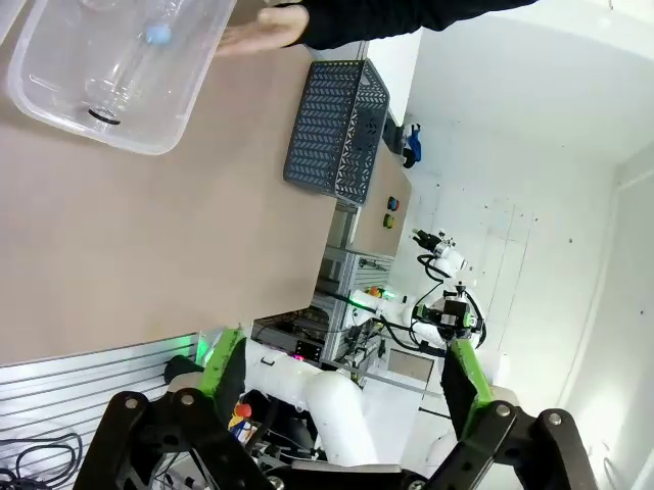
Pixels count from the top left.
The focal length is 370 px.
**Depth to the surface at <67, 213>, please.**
about 1.2 feet

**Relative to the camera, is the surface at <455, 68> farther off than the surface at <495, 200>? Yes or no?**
no

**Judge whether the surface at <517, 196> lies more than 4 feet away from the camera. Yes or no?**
yes

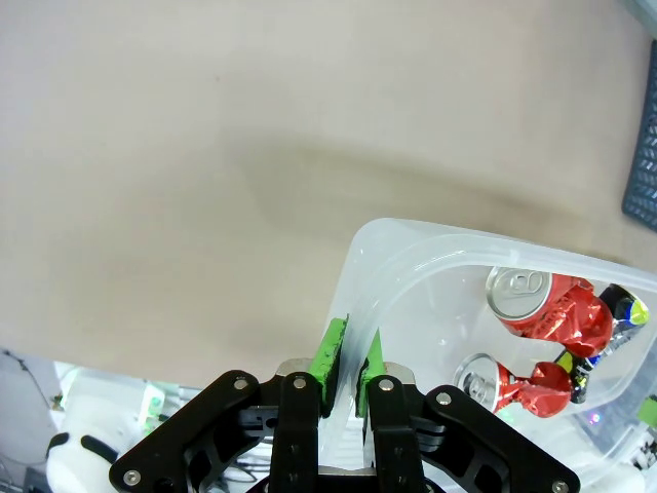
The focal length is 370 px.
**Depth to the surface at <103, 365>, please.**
about 1.2 feet

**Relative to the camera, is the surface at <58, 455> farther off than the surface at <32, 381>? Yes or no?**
no

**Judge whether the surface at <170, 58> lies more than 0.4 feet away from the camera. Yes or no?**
yes

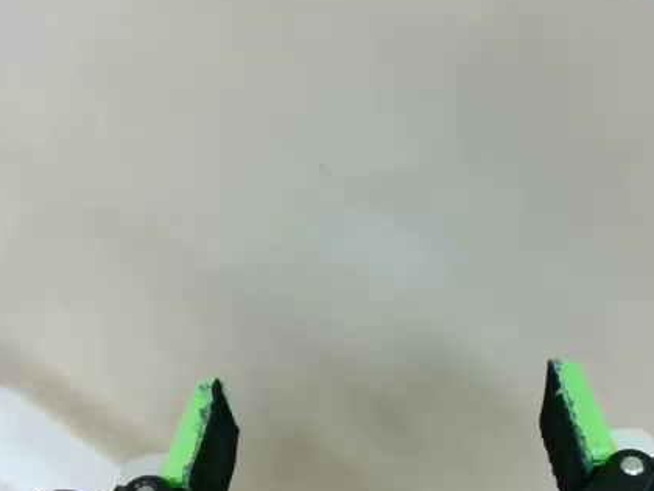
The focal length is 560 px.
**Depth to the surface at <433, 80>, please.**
about 0.9 feet

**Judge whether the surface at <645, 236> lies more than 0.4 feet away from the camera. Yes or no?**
yes

